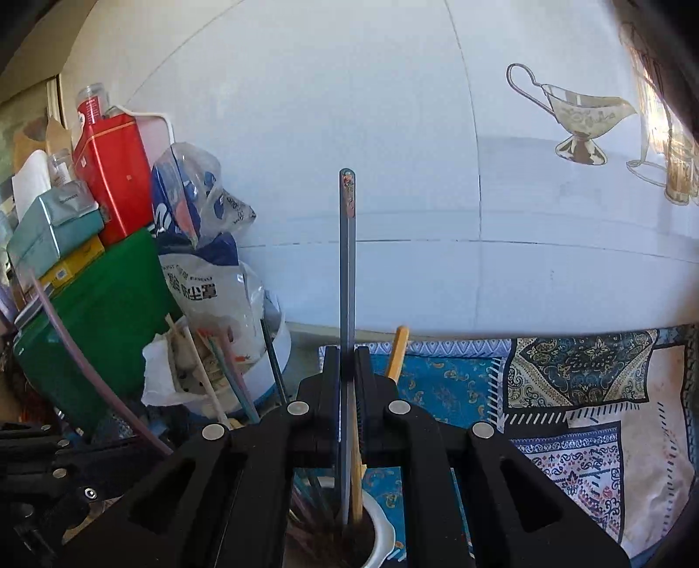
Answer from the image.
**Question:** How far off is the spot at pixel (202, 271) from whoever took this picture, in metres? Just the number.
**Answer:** 0.219

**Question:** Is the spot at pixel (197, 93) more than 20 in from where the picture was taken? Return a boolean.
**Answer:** False

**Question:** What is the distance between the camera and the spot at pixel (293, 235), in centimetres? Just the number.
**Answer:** 29.8

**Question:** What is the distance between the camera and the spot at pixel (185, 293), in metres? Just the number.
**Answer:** 0.236

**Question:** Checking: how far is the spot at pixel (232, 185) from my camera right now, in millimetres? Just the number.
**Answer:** 285

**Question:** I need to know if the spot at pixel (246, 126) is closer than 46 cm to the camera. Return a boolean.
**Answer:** True

